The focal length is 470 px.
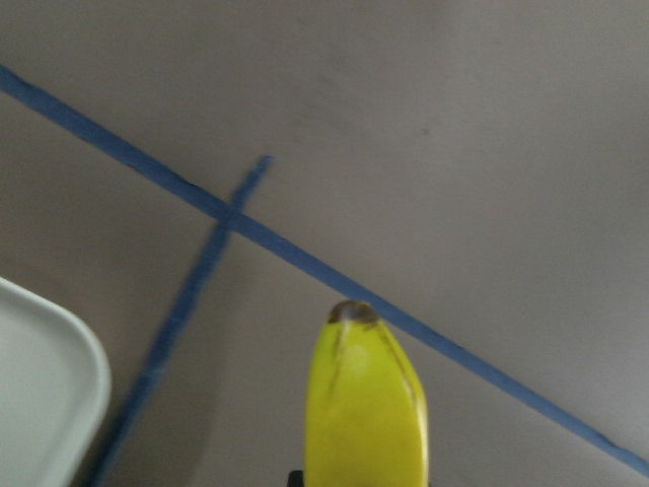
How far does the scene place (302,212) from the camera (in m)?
0.23

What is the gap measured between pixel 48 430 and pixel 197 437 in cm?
5.9

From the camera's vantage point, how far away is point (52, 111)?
7.92 inches

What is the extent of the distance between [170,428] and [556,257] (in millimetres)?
229

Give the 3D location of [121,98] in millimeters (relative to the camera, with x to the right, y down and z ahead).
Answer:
(-91, -66, 210)

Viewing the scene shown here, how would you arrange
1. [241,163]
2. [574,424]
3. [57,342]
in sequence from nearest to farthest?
[57,342] → [241,163] → [574,424]

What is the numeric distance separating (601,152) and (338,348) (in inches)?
10.14

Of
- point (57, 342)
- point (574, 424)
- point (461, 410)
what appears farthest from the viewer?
point (574, 424)

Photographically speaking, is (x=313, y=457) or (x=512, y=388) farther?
(x=512, y=388)

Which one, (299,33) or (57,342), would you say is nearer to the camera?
(57,342)

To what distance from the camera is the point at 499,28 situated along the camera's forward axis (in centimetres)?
28.2

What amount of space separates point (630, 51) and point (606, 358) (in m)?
0.21

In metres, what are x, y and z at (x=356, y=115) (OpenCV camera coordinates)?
(0.016, -0.068, 0.246)

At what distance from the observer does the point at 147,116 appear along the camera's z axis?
0.21 meters

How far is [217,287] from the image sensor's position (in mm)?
216

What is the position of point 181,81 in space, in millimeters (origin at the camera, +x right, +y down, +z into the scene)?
(-67, -77, 219)

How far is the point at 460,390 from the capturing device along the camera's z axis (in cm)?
25.2

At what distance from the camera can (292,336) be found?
0.23 meters

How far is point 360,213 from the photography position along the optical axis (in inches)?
9.54

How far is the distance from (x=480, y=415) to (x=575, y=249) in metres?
0.12

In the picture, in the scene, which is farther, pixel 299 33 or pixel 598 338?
pixel 598 338

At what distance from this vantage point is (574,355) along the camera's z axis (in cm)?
27.8

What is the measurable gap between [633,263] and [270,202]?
23.6 centimetres
